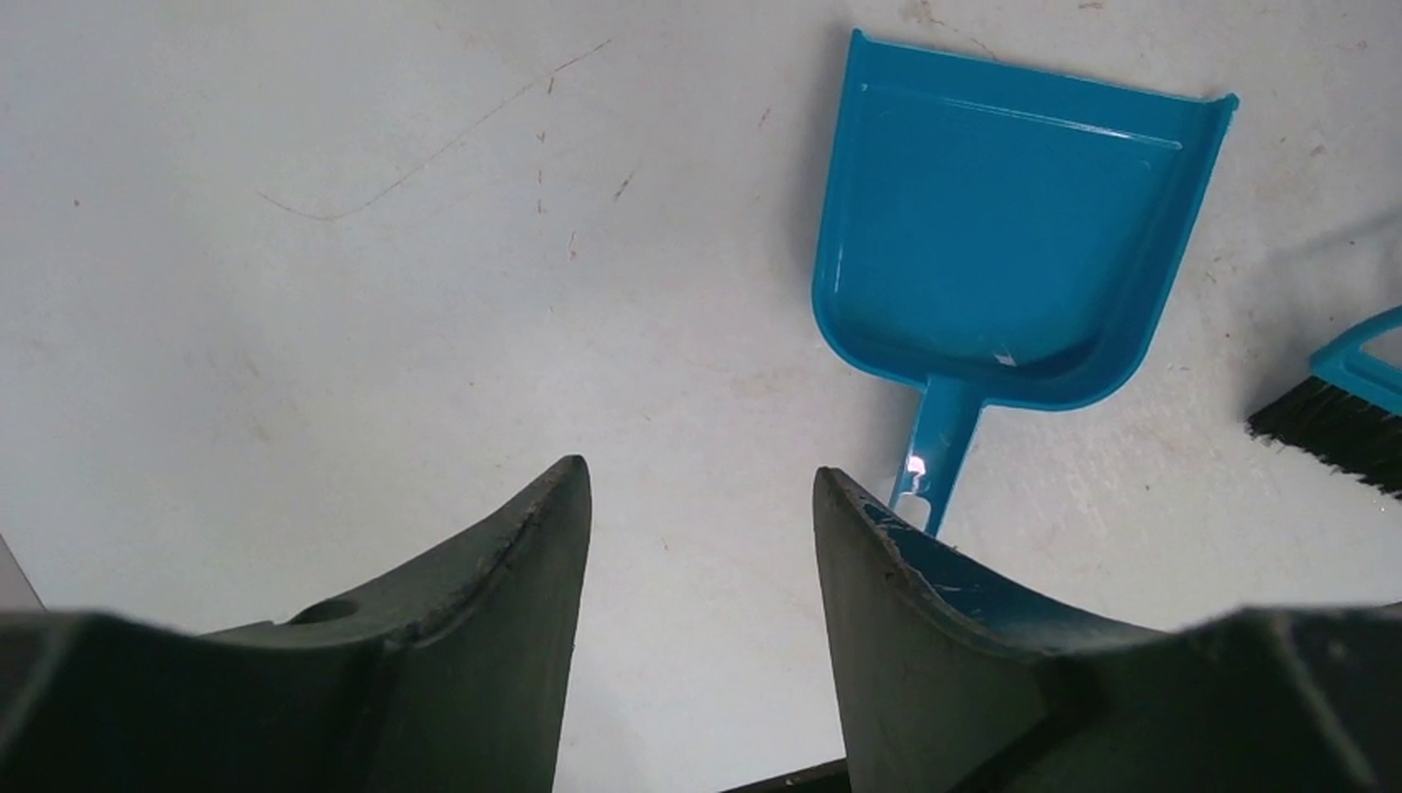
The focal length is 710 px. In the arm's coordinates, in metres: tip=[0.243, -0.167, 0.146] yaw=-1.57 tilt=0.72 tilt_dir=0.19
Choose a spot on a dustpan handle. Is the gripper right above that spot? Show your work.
Dustpan handle: at (946, 420)
Going straight down, the gripper lands at: (755, 384)
Error right in the image ≈ 0.072 m
Error up in the image ≈ -0.009 m
Image right, in the arm's axes = (cos(yaw), sin(yaw)) = (cos(-1.57), sin(-1.57)) = (0.001, -1.000)
Image up, in the arm's axes = (-sin(yaw), cos(yaw)) = (1.000, 0.001)
Move = error right × image right + error up × image up = 0.072 × (0.001, -1.000) + (-0.009) × (1.000, 0.001) = (-0.009, -0.072) m
New position = tip + move = (0.243, -0.167) + (-0.009, -0.072) = (0.234, -0.239) m
Distance to move = √((-0.009)² + (-0.072)²) = 0.073 m
Lined up (within 0.02 m)? 0.073 ≥ 0.02, so no
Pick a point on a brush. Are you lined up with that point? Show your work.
Brush: at (1336, 417)
Going straight down, the gripper lands at: (755, 384)
Error right in the image ≈ 0.206 m
Error up in the image ≈ -0.006 m
Image right, in the arm's axes = (cos(yaw), sin(yaw)) = (cos(-1.57), sin(-1.57)) = (0.001, -1.000)
Image up, in the arm's axes = (-sin(yaw), cos(yaw)) = (1.000, 0.001)
Move = error right × image right + error up × image up = 0.206 × (0.001, -1.000) + (-0.006) × (1.000, 0.001) = (-0.006, -0.206) m
New position = tip + move = (0.243, -0.167) + (-0.006, -0.206) = (0.237, -0.373) m
Distance to move = √((-0.006)² + (-0.206)²) = 0.206 m
Lined up (within 0.02 m)? 0.206 ≥ 0.02, so no
